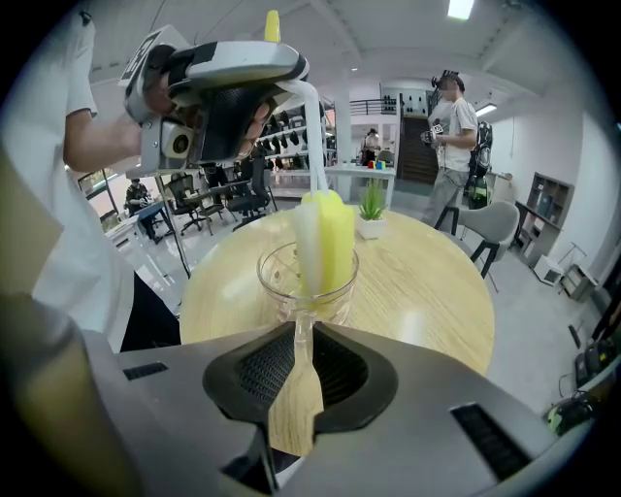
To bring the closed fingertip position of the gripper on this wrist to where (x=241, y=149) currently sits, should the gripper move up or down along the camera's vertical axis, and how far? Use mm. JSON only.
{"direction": "up", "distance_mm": 150}

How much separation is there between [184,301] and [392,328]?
0.302 m

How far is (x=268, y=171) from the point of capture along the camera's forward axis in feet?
6.486

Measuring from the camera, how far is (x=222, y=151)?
4.55 inches

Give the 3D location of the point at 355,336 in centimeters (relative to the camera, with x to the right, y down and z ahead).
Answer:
(2.9, 5.4, 8.2)

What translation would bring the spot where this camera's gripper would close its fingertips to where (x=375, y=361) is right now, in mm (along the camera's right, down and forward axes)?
(38, -1, -51)

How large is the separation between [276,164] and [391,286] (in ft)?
10.990

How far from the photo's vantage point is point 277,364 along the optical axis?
0.080 meters

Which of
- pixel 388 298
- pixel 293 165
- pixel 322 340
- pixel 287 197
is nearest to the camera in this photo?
pixel 322 340

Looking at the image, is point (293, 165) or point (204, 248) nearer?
point (204, 248)

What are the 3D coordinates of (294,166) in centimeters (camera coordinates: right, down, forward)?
(-28.6, -163.4, 263.2)

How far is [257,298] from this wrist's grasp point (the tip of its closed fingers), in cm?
11.5

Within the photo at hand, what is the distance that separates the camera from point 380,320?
6.00 inches

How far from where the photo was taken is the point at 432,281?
0.185 metres

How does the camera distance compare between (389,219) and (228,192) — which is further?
(228,192)

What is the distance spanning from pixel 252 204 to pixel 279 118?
6.180 feet

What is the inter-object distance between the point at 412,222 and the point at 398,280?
256 millimetres

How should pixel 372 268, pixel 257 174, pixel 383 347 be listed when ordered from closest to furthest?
pixel 383 347 < pixel 372 268 < pixel 257 174

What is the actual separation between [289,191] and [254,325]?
348.7 cm

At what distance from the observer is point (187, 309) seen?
0.180 meters

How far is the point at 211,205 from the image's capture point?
7.462 feet

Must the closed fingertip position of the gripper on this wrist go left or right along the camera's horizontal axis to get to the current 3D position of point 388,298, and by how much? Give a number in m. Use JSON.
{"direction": "right", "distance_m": 0.113}

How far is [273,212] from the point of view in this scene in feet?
8.775

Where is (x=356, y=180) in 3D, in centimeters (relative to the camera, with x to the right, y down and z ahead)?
(103.1, -152.7, 293.7)

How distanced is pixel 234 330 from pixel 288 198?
3.487 metres

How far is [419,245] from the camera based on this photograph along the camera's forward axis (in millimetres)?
269

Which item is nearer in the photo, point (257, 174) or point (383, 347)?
point (383, 347)
